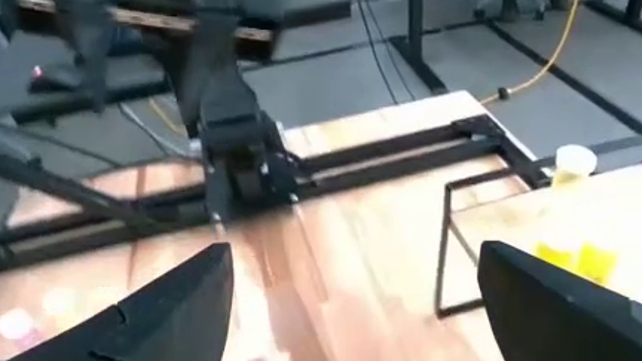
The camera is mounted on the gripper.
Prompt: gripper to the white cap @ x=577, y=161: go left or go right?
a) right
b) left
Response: a)

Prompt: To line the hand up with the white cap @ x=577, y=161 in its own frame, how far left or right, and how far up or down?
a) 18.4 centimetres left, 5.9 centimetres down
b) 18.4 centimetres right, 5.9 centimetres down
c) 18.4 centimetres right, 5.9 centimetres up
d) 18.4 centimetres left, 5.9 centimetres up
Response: b)

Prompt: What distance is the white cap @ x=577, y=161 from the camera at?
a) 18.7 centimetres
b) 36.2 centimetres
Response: b)

